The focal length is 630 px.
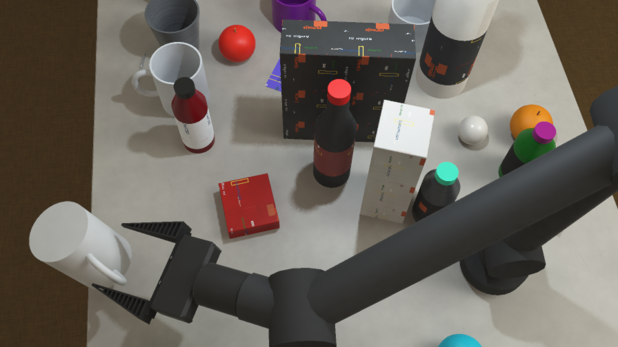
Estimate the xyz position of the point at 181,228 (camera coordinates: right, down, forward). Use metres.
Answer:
(-0.164, 0.071, 0.813)

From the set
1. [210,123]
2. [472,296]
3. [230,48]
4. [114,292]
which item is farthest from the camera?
[230,48]

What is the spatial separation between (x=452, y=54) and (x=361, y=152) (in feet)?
0.692

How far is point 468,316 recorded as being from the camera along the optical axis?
2.999 feet

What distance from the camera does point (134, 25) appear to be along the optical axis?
3.783ft

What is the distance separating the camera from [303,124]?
1.003 metres

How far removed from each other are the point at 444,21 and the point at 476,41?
66mm

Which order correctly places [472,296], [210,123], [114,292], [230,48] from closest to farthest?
[114,292] < [472,296] < [210,123] < [230,48]

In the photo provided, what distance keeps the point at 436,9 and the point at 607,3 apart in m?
1.642

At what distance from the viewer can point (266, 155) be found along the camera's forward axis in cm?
103.2

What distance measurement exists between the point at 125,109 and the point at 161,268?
294 mm

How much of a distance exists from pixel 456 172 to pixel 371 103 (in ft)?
0.555

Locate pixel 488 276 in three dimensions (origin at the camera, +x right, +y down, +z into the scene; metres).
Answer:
(0.258, 0.148, 0.906)

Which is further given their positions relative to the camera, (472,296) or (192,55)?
(192,55)

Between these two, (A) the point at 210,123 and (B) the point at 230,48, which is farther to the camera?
(B) the point at 230,48

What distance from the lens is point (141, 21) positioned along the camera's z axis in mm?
1158

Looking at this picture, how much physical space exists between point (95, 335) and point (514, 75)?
808mm

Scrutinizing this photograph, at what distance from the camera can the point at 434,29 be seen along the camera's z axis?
0.969m

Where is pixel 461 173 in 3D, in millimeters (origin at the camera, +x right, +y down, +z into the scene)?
(247, 1, 1021)

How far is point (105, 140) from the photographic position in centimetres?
104.2

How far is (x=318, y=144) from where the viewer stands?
2.985 ft

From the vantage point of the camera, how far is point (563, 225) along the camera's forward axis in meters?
0.746

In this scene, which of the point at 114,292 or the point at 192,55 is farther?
the point at 192,55
